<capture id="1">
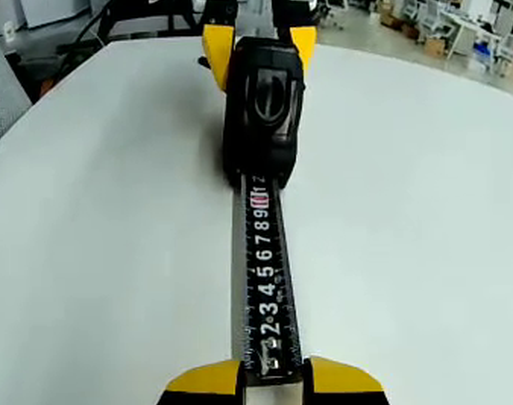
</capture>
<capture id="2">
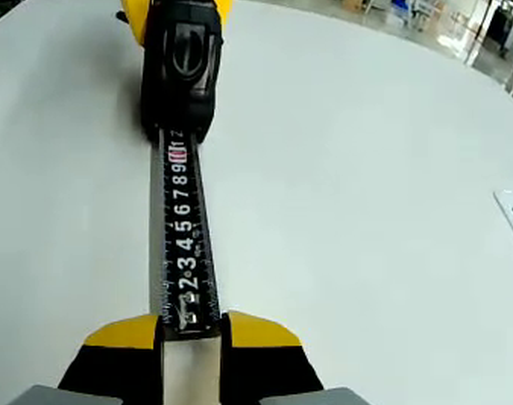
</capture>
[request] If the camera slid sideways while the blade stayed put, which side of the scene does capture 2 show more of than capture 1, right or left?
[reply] right
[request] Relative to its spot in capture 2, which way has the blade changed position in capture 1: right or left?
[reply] right
